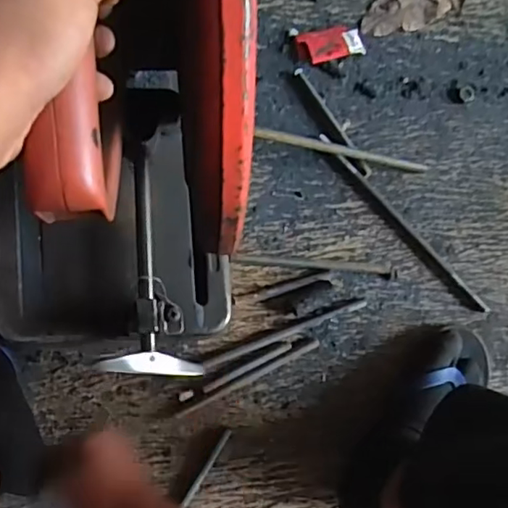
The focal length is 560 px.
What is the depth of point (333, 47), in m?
0.708
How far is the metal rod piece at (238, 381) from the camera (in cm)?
68.0
